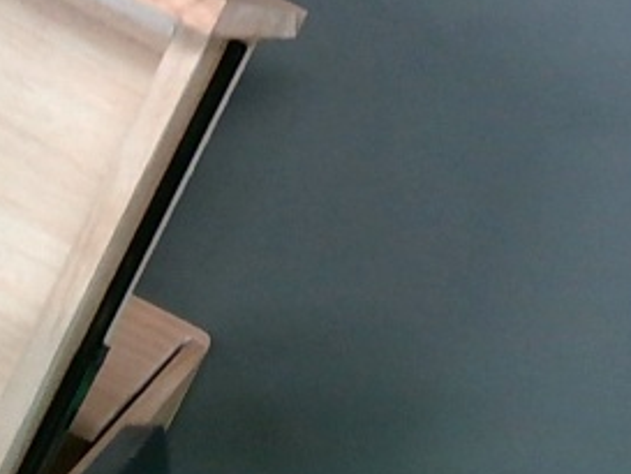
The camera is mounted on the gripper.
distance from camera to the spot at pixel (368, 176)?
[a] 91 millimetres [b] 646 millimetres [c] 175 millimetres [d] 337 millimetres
b
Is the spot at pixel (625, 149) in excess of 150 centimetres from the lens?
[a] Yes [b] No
b
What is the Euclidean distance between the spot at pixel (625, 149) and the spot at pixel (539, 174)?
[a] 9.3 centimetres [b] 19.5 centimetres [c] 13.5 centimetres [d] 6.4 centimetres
d
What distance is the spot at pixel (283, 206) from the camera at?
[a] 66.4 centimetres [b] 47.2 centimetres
a
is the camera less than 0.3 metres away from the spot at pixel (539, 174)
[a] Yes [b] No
b
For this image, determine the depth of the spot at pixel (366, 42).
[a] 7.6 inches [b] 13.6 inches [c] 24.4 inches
c
